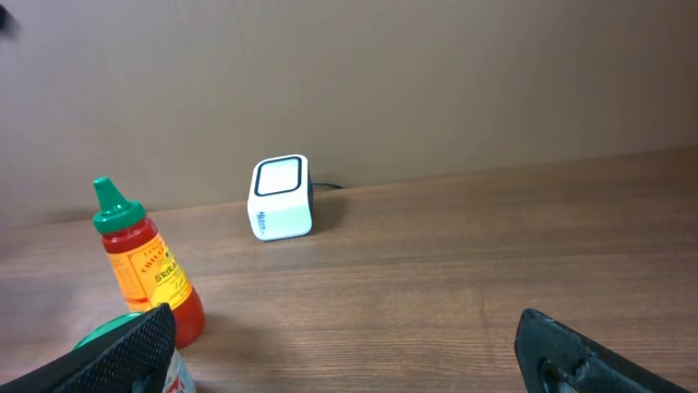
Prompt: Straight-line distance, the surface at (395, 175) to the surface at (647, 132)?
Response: That's roughly 39.9 centimetres.

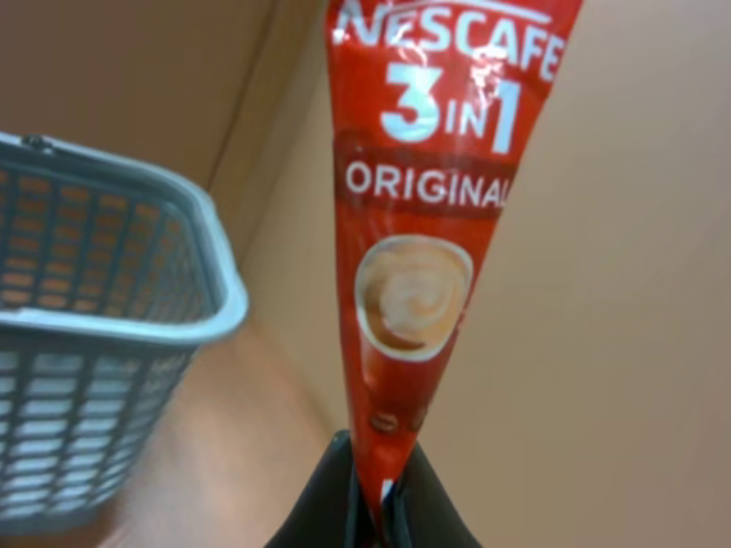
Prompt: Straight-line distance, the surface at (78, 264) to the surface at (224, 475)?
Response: That's roughly 29.9 centimetres.

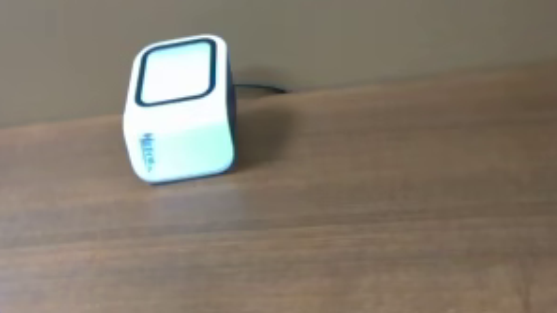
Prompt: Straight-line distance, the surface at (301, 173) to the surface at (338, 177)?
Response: That's roughly 3.4 centimetres.

